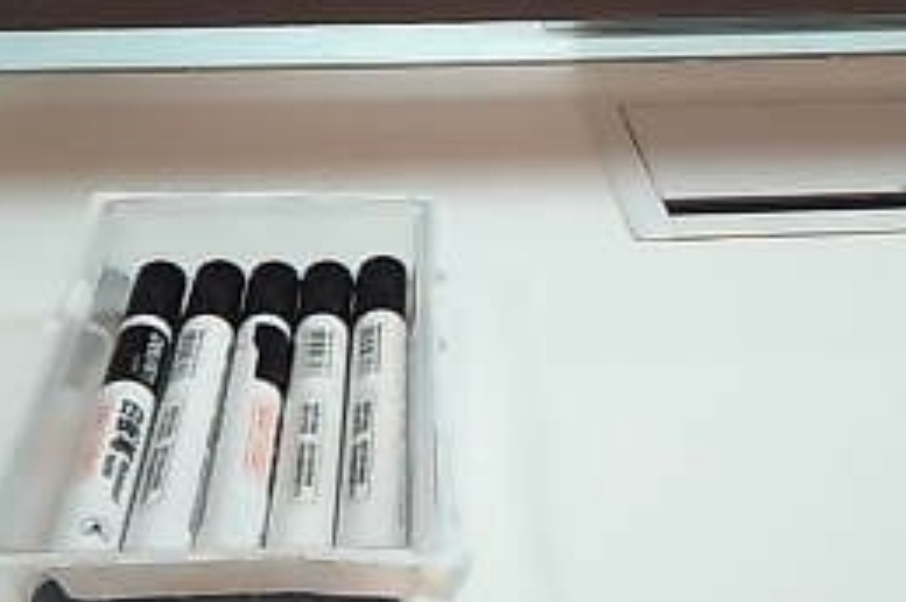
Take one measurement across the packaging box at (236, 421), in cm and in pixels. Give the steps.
Physical span ≈ 10.0 cm
Edge pixels: (29, 421), (439, 421)
Apparent span = 439 − 29 = 410 px
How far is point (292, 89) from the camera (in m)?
0.620
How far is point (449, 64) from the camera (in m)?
0.644
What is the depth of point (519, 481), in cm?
39.7
